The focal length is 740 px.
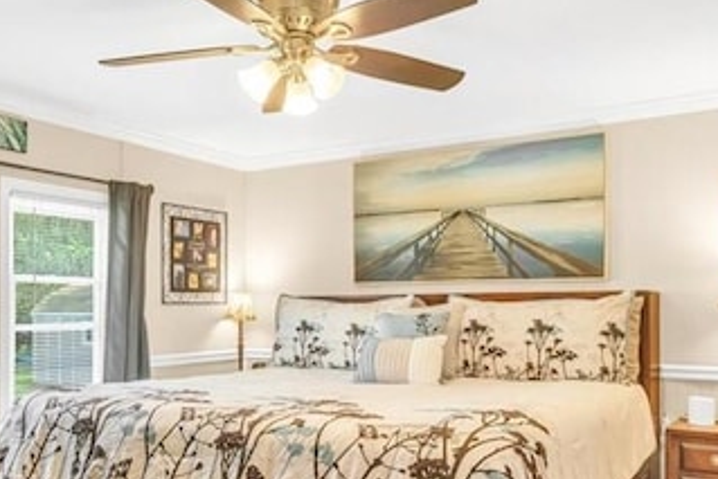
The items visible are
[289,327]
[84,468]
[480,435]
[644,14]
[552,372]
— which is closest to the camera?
[480,435]

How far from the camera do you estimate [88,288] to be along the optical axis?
14.1 feet

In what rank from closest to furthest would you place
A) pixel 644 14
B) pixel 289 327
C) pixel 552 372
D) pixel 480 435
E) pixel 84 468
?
pixel 480 435 → pixel 84 468 → pixel 644 14 → pixel 552 372 → pixel 289 327

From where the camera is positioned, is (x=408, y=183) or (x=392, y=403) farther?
(x=408, y=183)

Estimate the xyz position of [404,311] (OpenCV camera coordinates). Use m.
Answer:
(0.23, 0.39, 3.96)

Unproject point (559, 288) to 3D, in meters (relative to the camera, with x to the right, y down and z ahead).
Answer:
(1.15, 0.30, 4.39)

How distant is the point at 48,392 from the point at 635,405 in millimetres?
2547

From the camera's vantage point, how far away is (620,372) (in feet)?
11.9

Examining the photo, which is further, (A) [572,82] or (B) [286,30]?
(A) [572,82]

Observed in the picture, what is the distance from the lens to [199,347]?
4.97 meters

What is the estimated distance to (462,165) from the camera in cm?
469

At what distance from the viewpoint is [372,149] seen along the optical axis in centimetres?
504

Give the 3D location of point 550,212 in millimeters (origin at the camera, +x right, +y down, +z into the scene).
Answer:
(1093, -138, 4430)

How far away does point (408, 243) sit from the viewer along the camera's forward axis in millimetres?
4848

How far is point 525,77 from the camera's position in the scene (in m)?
3.77

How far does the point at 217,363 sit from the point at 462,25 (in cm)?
295

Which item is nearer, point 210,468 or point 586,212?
point 210,468

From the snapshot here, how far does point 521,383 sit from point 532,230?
119 centimetres

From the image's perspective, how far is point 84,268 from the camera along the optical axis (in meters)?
4.29

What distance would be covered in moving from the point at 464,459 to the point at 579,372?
1934mm

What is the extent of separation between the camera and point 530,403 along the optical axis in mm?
2717

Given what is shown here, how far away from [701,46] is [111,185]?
122 inches

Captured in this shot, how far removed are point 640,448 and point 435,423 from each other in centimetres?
161
